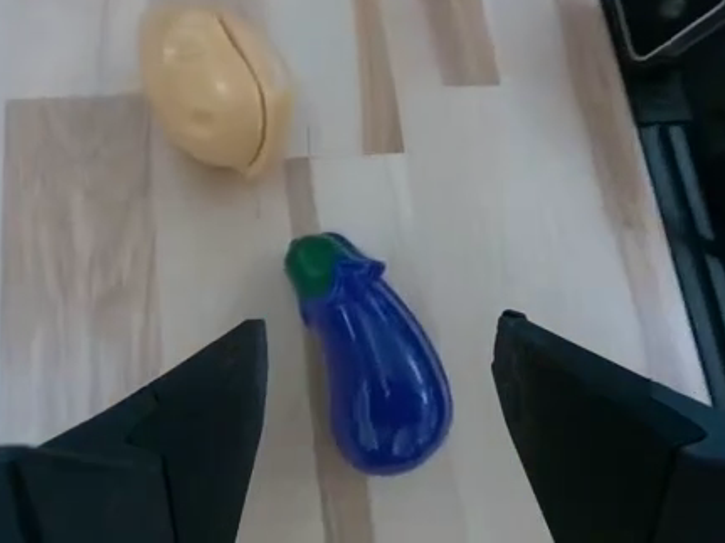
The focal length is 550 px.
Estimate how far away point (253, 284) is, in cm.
18.0
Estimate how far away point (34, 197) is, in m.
0.175
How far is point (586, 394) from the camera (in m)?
0.073
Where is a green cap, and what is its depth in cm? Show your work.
Position in the image: (312, 264)
Edges: (298, 293), (325, 234)
Span in pixels = √((325 - 298)² + (293 - 234)²) = 65 px
Real span ≈ 2.0 cm
Depth = focal length × real span / span in pixels = 550 × 2.0 / 65 = 16.9 cm
